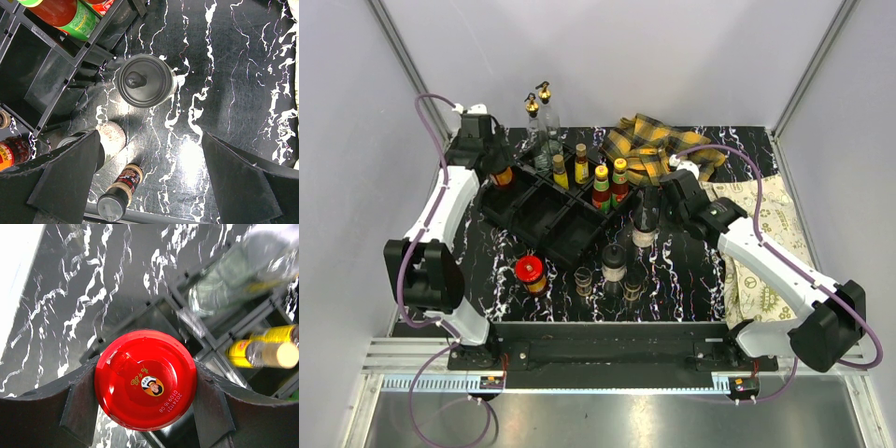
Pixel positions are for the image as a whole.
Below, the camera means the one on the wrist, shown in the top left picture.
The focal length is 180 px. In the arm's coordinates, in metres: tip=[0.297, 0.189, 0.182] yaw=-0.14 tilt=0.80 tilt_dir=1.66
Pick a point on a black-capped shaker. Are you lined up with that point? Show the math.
Black-capped shaker: pixel (145, 80)
Where the gripper would land if lowered vertically: (173, 116)
Error right in the picture ≈ -0.016 m
Error up in the picture ≈ 0.052 m
Picture right, in the arm's axes = (cos(yaw), sin(yaw)) = (cos(-0.14), sin(-0.14)) = (0.990, -0.140)
Picture up, in the arm's axes = (-sin(yaw), cos(yaw)) = (0.140, 0.990)
Move = error right × picture right + error up × picture up = -0.016 × (0.990, -0.140) + 0.052 × (0.140, 0.990) = (-0.009, 0.054) m
New position = tip + move = (0.297, 0.189) + (-0.009, 0.054) = (0.288, 0.243) m
Distance to move = √((-0.009)² + 0.054²) = 0.055 m
Lined up (within 0.02 m)? 0.055 ≥ 0.02, so no
